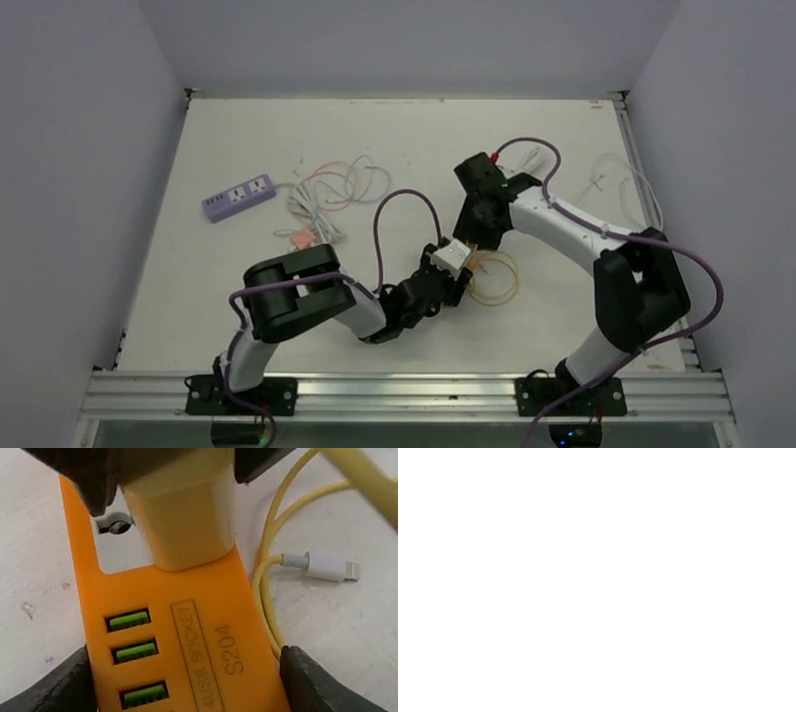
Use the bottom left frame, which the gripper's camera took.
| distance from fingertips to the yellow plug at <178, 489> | 6 cm |
